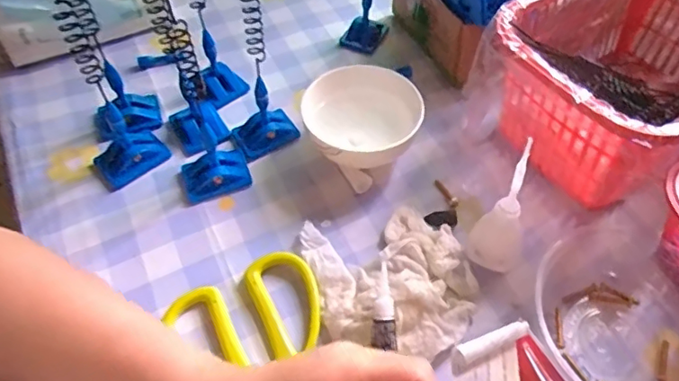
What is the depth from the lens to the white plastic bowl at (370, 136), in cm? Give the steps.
Edges: (311, 82), (389, 174)
Real size across the view: about 9.1 cm
Apparent size = sqrt((389 - 311)^2 + (174 - 82)^2) = 121 px
Focal length: about 550 px
Distance = focal length * real size / apparent size = 550 * 9.1 / 121 = 41.4 cm
